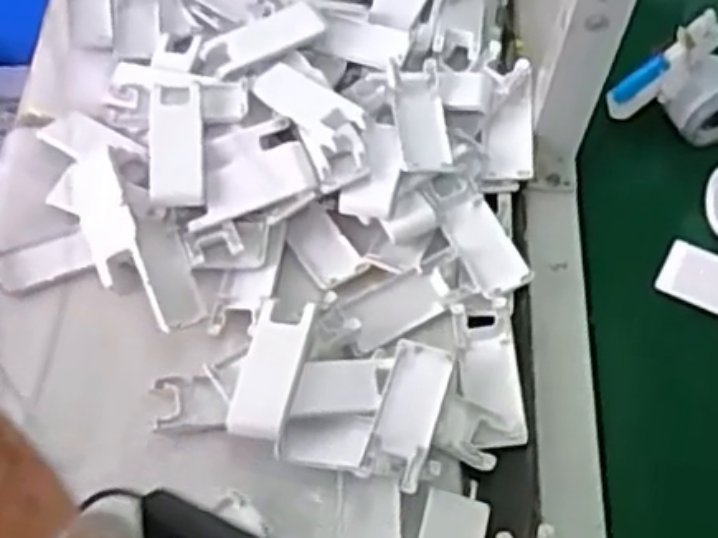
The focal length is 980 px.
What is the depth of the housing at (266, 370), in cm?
65.3
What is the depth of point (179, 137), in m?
0.709
